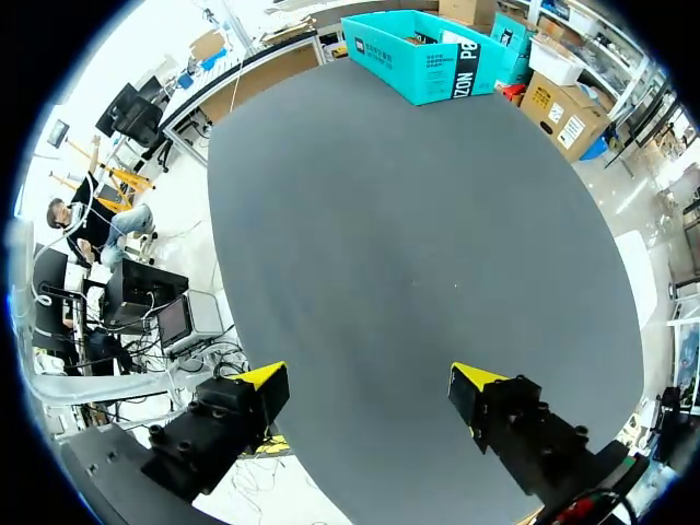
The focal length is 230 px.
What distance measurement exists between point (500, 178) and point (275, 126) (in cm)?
45.3

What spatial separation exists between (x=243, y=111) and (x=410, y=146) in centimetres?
46.8

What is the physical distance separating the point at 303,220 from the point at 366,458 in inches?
14.18

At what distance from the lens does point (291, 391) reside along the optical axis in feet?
0.923

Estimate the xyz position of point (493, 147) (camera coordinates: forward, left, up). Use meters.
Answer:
(0.318, -0.232, 0.237)

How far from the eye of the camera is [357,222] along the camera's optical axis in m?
0.316

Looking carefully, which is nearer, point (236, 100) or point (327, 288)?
point (327, 288)

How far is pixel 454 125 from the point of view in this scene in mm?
335

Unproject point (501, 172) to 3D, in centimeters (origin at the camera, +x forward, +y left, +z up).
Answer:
(30.6, -22.8, 17.8)

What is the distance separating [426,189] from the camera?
31.4cm

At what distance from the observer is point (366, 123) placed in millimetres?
355

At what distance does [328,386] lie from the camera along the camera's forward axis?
0.277 metres

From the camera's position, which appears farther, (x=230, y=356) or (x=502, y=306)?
(x=230, y=356)

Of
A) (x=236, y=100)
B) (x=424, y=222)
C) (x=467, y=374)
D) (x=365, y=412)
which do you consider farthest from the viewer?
(x=236, y=100)

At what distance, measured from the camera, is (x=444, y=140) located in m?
0.329

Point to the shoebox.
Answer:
(421, 54)

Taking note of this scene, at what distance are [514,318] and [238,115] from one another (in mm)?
742

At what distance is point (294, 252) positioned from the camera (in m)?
0.319
